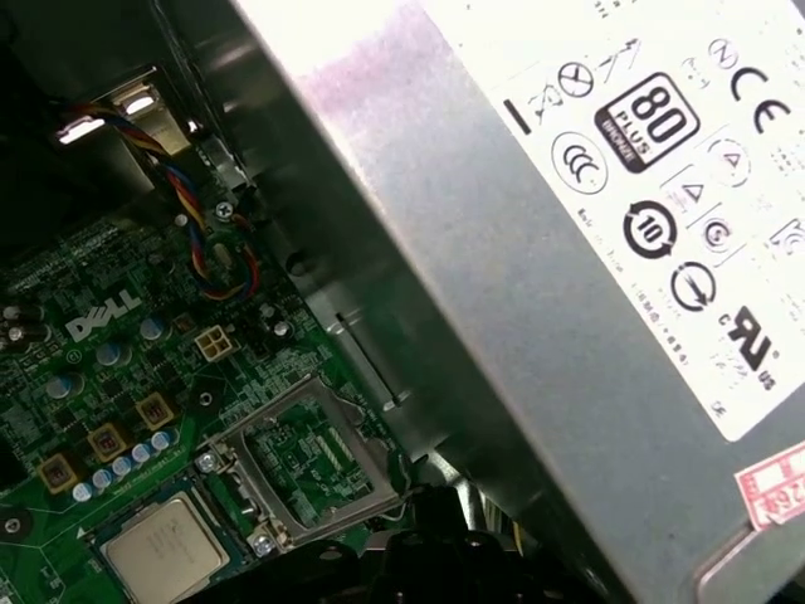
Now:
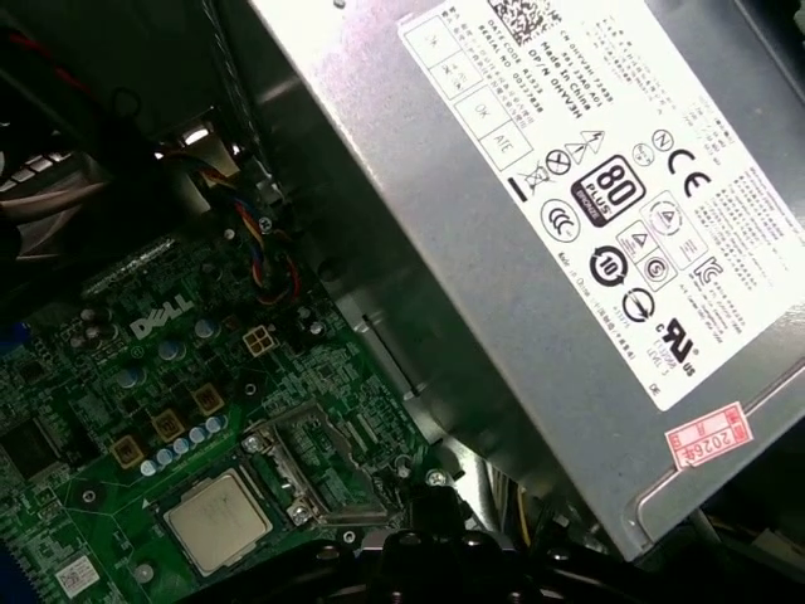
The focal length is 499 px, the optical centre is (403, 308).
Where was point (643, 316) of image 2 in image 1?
[700, 302]
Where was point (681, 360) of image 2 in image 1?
[755, 367]
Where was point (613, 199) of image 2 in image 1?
[654, 134]
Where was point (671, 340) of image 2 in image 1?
[740, 337]
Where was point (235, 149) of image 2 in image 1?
[192, 125]
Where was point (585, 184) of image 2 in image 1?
[614, 112]
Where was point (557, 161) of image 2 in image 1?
[575, 78]
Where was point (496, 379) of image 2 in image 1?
[486, 395]
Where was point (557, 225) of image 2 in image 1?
[576, 170]
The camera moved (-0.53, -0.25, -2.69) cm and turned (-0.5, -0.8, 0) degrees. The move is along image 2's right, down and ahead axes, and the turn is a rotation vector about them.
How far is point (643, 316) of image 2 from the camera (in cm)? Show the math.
In image 1: (700, 302)
Lens distortion: small
With the camera's turn undone = (700, 302) rotated by (0.5, 0.8, 0) degrees = (710, 298)
Parallax in x = 710 - 643 = 67 px
Pixels from centre = 710 - 403 = 307 px
Depth = (focal length * move right - pixels from centre * move ahead) / parallax = (499 * (-0.53) - 307 * (-2.69)) / 67 = (-264.47 - (-825.83)) / 67 = 561.36 / 67 = 8.4 cm
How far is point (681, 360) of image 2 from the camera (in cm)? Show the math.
In image 1: (755, 367)
Lens distortion: small
With the camera's turn undone = (755, 367) rotated by (0.5, 0.8, 0) degrees = (765, 363)
Parallax in x = 765 - 681 = 84 px
Pixels from centre = 765 - 403 = 362 px
Depth = (focal length * move right - pixels from centre * move ahead) / parallax = (499 * (-0.53) - 362 * (-2.69)) / 84 = (-264.47 - (-973.78)) / 84 = 709.31 / 84 = 8.4 cm
